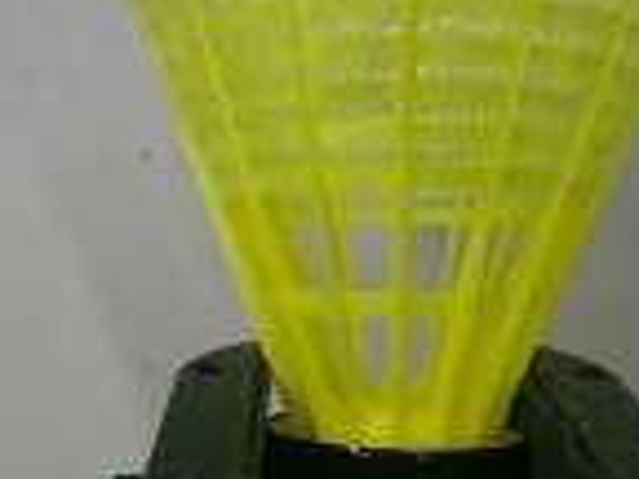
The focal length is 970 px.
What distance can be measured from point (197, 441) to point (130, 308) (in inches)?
3.13

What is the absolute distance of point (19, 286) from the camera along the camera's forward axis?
0.160m

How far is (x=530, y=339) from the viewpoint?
0.282 feet

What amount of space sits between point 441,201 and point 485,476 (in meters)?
0.025

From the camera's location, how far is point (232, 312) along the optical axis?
0.507 ft

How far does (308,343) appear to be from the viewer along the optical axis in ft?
0.275

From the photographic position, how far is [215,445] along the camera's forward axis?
0.258 feet

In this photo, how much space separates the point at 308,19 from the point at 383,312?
0.024 meters

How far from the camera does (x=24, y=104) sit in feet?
0.571

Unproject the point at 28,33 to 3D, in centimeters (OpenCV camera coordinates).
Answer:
(-5.3, -3.7, 18.0)

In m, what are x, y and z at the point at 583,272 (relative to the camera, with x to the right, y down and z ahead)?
(0.041, 0.006, 0.152)

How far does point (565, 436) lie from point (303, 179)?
1.22 inches

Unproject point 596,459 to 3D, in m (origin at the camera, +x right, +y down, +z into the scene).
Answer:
(0.022, 0.018, 0.076)

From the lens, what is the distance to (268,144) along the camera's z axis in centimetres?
8.0

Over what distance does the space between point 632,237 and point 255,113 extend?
0.302 ft

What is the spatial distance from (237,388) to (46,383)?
0.073m

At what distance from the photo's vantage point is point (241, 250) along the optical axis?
0.085 metres

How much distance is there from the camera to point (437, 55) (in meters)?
0.076
